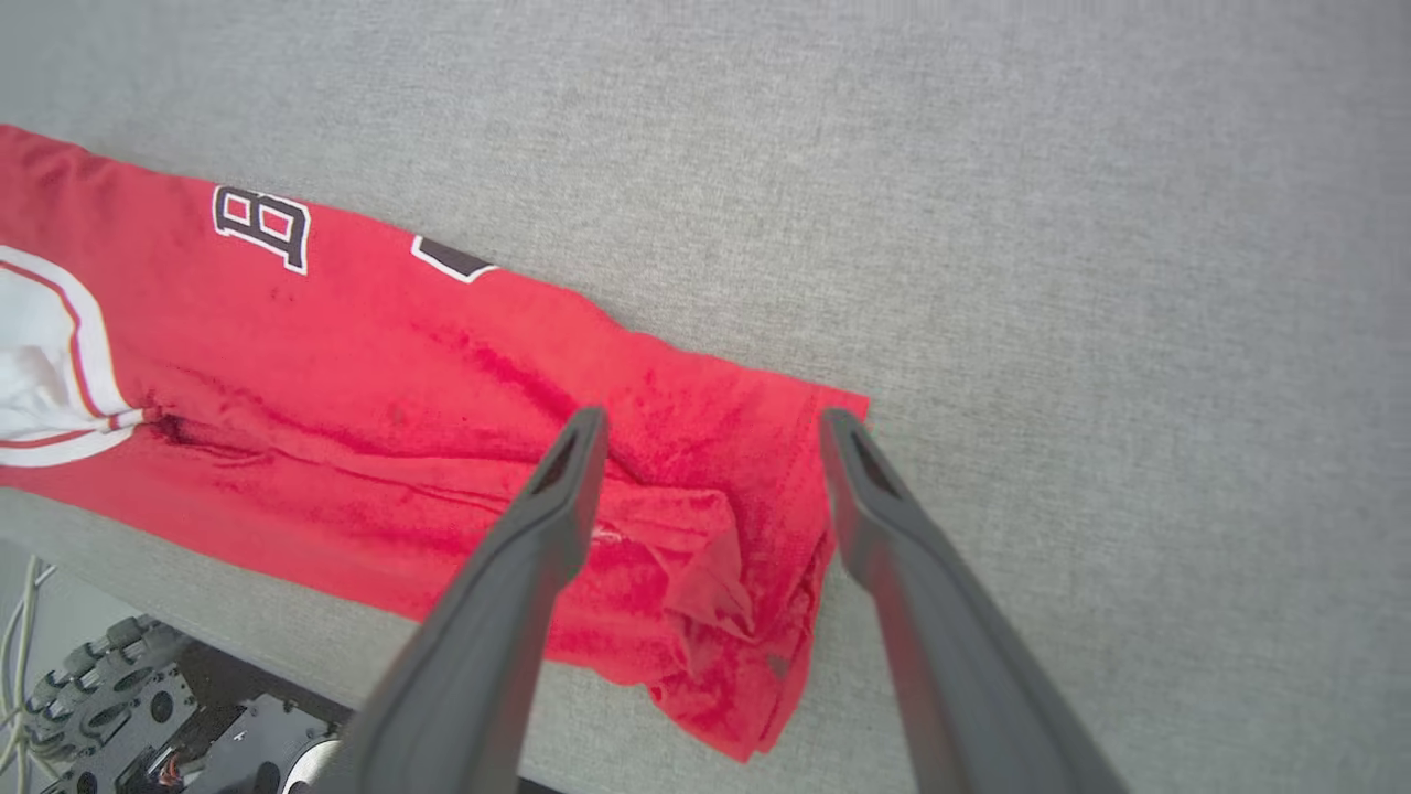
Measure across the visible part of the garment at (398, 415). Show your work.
Real size: about 14.0 cm
Opposite edges: (334, 593), (458, 251)
Apparent size = sqrt((458 - 334)^2 + (593 - 251)^2) = 364 px
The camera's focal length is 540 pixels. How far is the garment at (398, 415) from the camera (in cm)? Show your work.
Distance = focal length * real size / apparent size = 540 * 14.0 / 364 = 20.8 cm
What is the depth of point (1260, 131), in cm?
18.9
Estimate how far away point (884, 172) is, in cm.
20.0
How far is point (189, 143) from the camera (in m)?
0.26
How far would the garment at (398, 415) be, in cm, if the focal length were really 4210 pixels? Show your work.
Distance = focal length * real size / apparent size = 4210 * 14.0 / 364 = 161.9 cm
